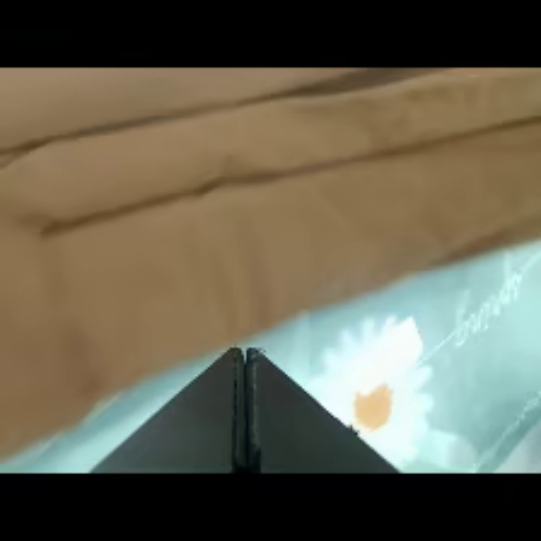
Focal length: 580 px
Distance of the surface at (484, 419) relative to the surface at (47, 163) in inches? Around 15.1 in
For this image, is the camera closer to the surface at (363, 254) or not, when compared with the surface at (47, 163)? No
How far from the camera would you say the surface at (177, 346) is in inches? Around 12.6 in
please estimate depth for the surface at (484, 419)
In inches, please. Around 18.5 in
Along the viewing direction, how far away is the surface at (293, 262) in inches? Around 14.3 in
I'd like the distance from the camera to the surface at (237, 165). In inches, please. Around 13.4 in
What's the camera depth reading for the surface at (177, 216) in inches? Around 12.5 in
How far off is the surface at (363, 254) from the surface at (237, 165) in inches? Around 4.5 in
